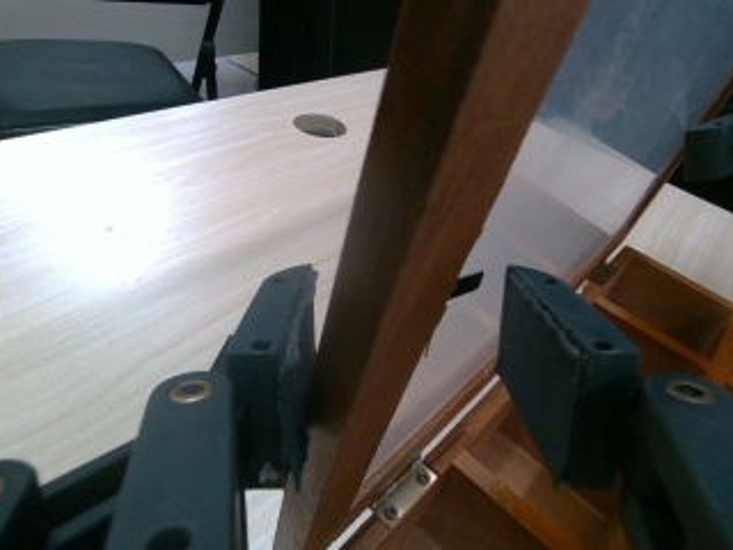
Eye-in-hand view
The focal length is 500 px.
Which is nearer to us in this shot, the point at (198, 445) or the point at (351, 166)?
The point at (198, 445) is closer.

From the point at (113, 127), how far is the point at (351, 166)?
It comes to 19.2 cm.

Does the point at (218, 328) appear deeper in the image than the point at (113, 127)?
no

